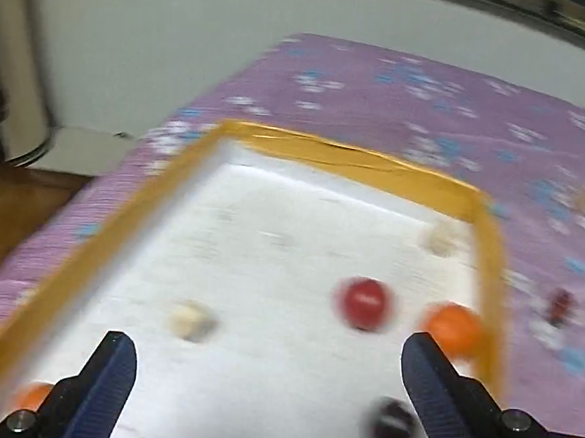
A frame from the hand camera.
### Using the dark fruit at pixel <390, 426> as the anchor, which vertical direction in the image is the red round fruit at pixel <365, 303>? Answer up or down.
up

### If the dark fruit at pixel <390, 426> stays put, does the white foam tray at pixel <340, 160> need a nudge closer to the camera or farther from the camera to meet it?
closer

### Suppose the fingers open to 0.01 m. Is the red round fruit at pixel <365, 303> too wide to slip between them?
yes

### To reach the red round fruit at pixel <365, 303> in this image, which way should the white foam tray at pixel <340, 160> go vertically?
down

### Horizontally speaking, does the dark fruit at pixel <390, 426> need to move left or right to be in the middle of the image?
left

